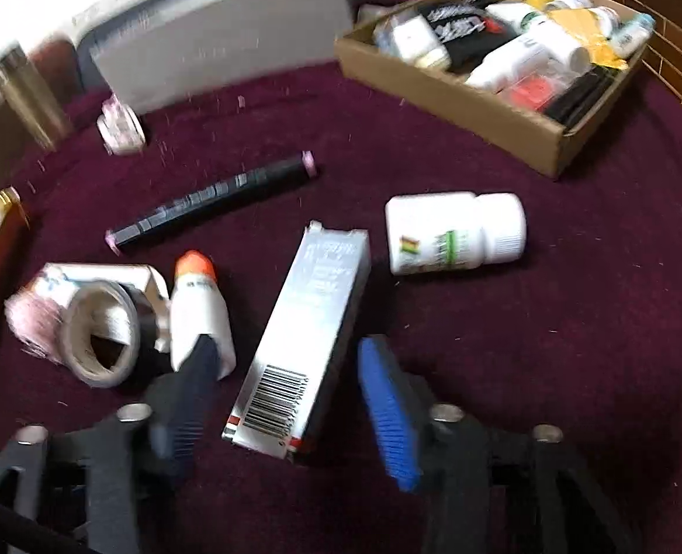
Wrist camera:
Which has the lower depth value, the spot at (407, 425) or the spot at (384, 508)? spot at (407, 425)
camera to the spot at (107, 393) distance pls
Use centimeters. 15.6
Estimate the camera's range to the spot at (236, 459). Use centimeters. 13.1
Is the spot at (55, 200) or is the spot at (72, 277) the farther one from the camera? spot at (55, 200)
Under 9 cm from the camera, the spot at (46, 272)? nope
